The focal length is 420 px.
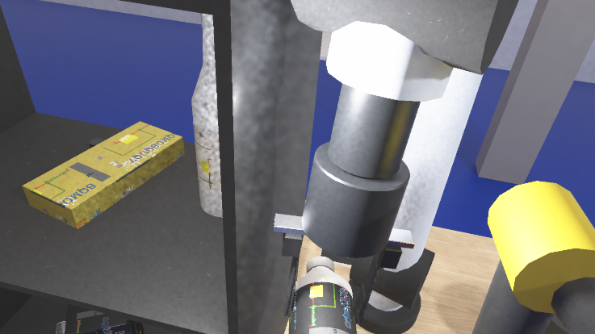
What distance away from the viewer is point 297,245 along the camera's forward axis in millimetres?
337

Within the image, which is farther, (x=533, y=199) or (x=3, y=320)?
(x=3, y=320)

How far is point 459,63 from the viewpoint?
22.3 cm

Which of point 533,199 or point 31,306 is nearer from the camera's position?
point 533,199

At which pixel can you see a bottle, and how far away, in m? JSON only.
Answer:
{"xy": [322, 328], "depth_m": 0.347}

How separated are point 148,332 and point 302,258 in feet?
1.031

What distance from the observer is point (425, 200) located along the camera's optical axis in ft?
1.874

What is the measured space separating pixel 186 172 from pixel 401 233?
330 millimetres

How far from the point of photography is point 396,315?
720 mm

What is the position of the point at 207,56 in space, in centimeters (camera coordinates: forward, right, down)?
(41.1, -8.5, -10.6)

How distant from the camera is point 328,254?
863 millimetres

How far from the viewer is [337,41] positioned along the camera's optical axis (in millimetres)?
253

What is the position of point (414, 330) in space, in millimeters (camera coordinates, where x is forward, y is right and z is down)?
(737, 207, 290)

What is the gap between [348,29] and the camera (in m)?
0.243

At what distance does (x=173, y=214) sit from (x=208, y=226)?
4.8 centimetres

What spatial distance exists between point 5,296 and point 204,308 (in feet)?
1.551

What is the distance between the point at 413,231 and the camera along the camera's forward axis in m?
0.608

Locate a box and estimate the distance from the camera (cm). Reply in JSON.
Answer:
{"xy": [103, 173], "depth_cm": 51.0}

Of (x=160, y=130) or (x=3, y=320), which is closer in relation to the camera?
(x=160, y=130)
